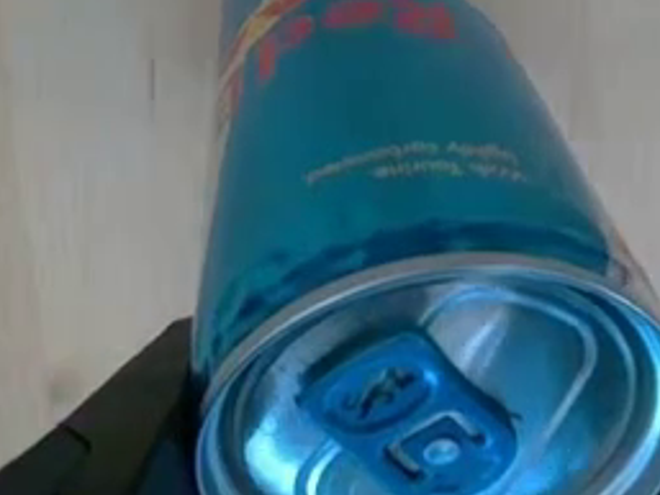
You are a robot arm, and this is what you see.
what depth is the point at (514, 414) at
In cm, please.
Measured from the camera, the point at (514, 414) is 8.6 cm away.

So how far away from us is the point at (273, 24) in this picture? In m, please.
The point at (273, 24) appears at a camera distance of 0.124 m.

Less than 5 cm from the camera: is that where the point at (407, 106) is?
no

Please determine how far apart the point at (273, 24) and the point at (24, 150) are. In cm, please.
The segment joining the point at (273, 24) and the point at (24, 150) has a length of 10.5 cm.

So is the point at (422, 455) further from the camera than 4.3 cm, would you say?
yes

